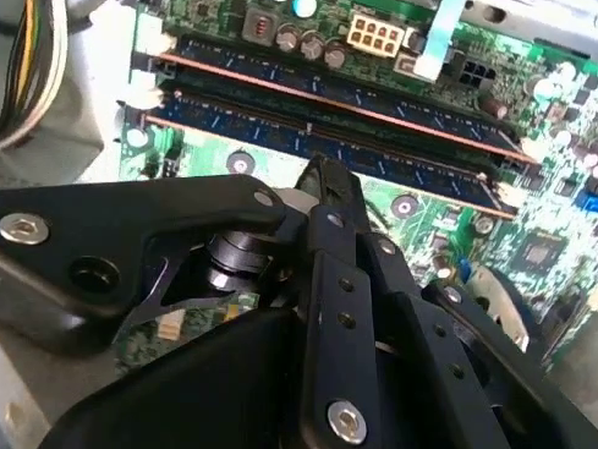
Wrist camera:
measured depth of the ram at (x=330, y=140)	18 cm
nearer to lens (pixel (x=594, y=288) / pixel (x=188, y=394))	Pixel (x=188, y=394)
pixel (x=262, y=354)-pixel (x=358, y=3) closer to camera	Pixel (x=262, y=354)
